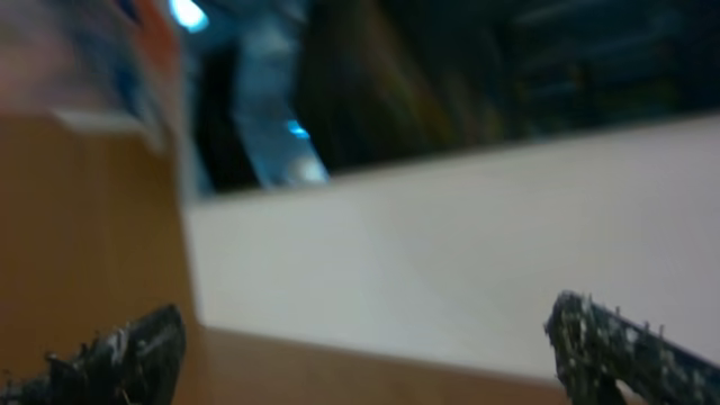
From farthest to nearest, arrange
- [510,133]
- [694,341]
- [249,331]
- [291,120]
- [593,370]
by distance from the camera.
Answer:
1. [249,331]
2. [291,120]
3. [510,133]
4. [694,341]
5. [593,370]

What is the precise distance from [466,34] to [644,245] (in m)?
0.47

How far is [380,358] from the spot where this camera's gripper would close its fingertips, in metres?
0.71

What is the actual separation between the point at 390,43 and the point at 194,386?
2.631ft

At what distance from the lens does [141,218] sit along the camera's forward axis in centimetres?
98.0

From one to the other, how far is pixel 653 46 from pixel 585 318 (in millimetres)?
670

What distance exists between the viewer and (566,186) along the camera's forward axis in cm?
56.0

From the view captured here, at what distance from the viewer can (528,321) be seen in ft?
1.93

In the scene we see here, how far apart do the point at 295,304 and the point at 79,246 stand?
1.739 ft

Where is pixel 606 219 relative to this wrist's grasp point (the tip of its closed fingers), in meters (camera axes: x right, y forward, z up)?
(0.367, 0.436, 0.007)

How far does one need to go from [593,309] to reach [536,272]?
1.843 feet

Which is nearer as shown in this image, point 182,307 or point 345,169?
point 345,169

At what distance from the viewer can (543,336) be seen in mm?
578

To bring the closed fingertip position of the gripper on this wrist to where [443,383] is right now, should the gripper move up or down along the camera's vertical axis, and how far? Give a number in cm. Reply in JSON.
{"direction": "down", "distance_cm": 27.6}

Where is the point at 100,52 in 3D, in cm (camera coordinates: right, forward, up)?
(-66.3, 93.7, 38.5)

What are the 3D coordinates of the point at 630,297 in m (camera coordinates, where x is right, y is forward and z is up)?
(0.391, 0.516, -0.138)

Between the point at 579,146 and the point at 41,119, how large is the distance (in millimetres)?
1095

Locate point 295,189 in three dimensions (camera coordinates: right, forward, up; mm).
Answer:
(-146, 873, 27)

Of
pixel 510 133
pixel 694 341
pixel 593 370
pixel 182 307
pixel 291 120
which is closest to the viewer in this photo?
pixel 593 370

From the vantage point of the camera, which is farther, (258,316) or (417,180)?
(258,316)

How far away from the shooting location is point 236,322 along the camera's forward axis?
1.00 metres

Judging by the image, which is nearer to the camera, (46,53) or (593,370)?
(593,370)

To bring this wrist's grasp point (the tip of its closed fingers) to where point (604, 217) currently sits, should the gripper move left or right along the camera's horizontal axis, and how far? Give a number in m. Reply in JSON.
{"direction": "right", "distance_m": 0.365}

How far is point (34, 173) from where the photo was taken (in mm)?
802

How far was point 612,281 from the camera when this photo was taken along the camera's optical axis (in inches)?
20.74

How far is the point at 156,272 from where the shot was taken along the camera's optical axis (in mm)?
1001

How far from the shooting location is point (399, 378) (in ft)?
2.14
